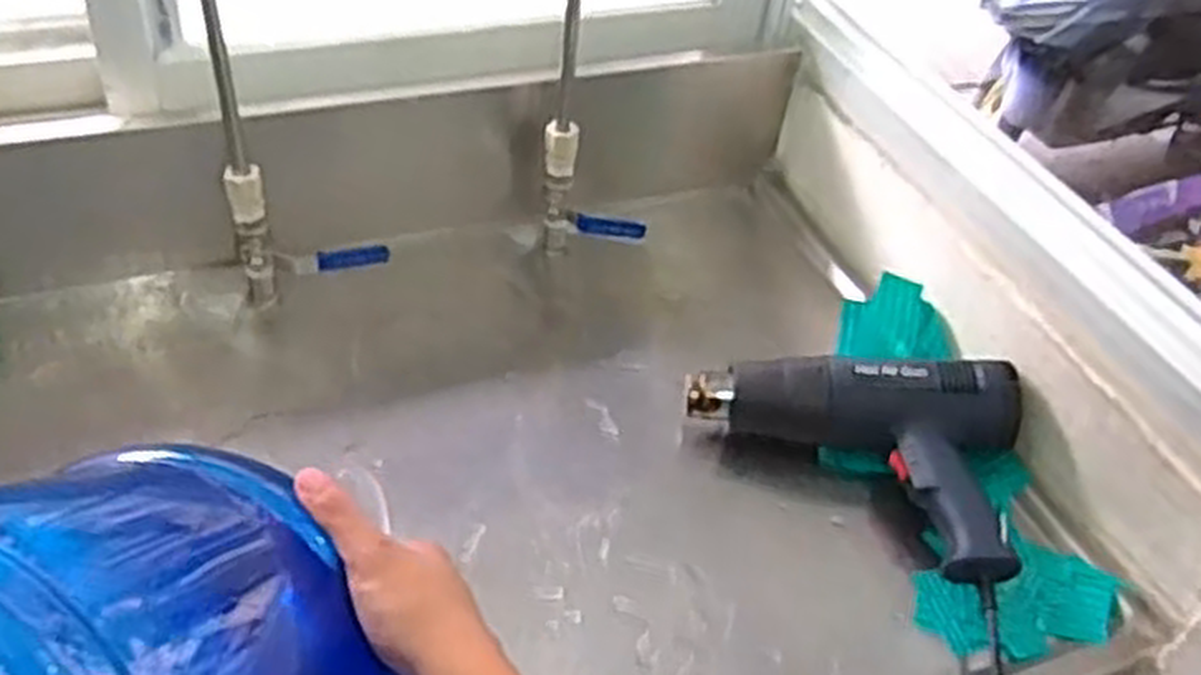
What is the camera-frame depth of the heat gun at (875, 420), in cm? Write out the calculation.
Opposite edges: (686, 415), (1019, 424)
Real size across the line of sight ≈ 25.4 cm
Size in the image = √((1019 − 686)² + (424 − 415)²) = 333 px
Focal length ≈ 1100 px
Depth = focal length × real size / size in the image = 1100 × 25.4 / 333 = 83.9 cm
